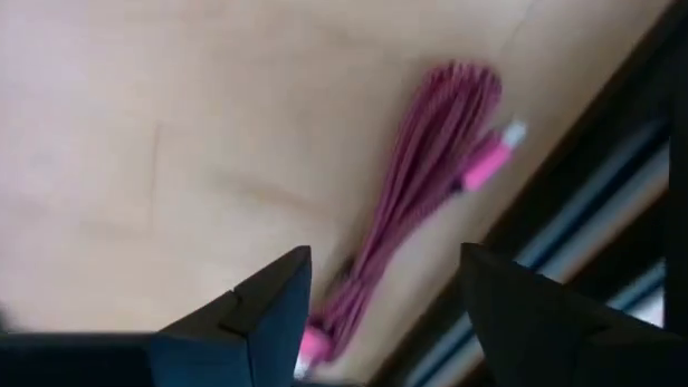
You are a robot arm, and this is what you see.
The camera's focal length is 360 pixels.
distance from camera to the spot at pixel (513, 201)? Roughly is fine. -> About 0.15 metres.
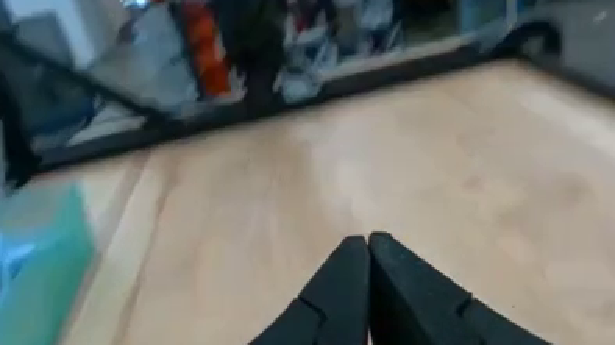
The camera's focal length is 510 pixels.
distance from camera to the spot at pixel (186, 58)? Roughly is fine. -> About 2.81 metres.
